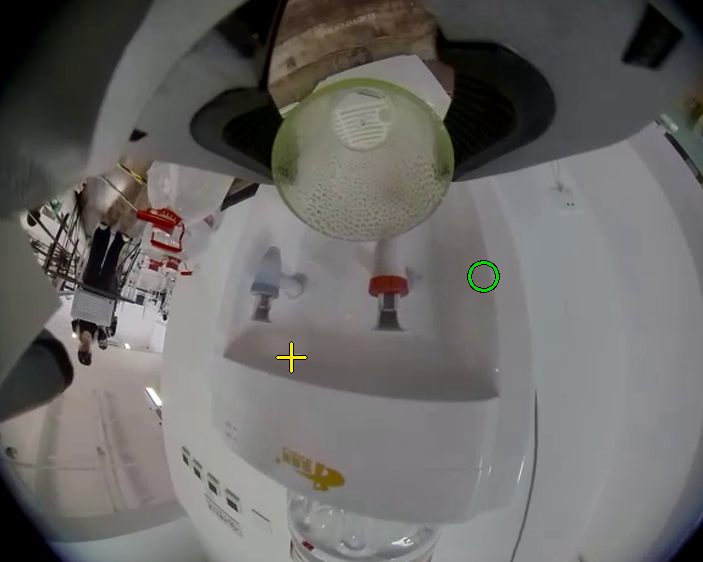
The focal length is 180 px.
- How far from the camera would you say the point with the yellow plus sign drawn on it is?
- 169 millimetres.
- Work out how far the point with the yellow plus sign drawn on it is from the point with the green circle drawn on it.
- 184 millimetres.
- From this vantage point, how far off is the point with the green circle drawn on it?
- 121 millimetres.
